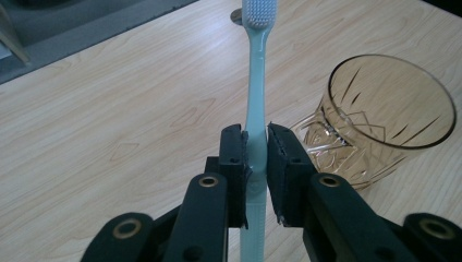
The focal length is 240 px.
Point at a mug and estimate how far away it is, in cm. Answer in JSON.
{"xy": [376, 117], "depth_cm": 20.6}
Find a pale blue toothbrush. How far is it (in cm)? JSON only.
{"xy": [254, 98], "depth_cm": 9.7}
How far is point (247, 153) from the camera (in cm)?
9.9
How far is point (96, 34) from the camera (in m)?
1.32
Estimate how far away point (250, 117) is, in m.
0.10
